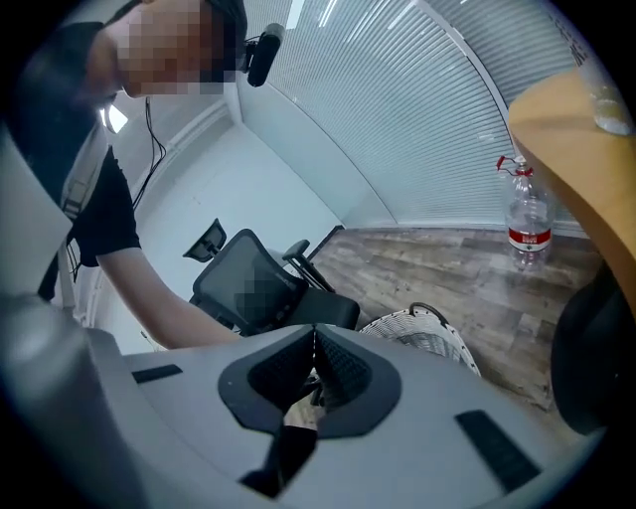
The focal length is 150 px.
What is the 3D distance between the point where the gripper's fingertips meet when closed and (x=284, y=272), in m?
0.83

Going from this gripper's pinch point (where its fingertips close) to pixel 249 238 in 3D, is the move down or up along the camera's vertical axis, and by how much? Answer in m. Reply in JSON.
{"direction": "up", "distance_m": 0.149}

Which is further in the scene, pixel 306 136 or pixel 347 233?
pixel 347 233

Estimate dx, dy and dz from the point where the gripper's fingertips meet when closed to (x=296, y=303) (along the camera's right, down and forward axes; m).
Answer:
(-0.121, 0.264, 0.800)

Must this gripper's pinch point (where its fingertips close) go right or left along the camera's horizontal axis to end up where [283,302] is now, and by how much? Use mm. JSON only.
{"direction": "left", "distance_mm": 198}

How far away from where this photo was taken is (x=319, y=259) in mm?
2421

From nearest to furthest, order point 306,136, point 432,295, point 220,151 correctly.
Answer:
point 432,295
point 306,136
point 220,151

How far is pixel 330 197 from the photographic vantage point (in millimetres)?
2066

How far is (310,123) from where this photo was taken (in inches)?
43.76

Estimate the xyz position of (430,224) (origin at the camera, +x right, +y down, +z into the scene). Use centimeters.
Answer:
(93.6, -23.9, 104.8)

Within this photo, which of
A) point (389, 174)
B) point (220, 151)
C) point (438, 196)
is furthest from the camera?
point (220, 151)

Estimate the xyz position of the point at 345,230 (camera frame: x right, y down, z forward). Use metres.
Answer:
(0.477, -0.389, 2.478)

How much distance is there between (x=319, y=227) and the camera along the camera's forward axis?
2.60 metres

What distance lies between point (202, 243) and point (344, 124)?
1.32 m

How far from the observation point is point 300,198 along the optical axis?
2.42 meters

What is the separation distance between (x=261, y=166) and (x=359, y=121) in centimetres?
188.0

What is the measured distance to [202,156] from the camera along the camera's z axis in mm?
1881

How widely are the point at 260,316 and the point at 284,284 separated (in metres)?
0.24

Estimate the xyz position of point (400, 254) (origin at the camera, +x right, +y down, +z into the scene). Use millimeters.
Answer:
(704, 7, 1159)

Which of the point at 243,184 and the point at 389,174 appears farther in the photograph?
the point at 243,184

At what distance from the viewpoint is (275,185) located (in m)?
2.28

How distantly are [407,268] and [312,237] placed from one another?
5.978 feet

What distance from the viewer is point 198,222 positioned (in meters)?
2.07

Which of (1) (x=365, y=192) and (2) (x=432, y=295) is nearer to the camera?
(2) (x=432, y=295)

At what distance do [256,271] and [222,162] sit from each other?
90.34 inches

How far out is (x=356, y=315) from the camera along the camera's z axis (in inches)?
20.73

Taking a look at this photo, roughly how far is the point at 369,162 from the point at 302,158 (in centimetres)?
101.9
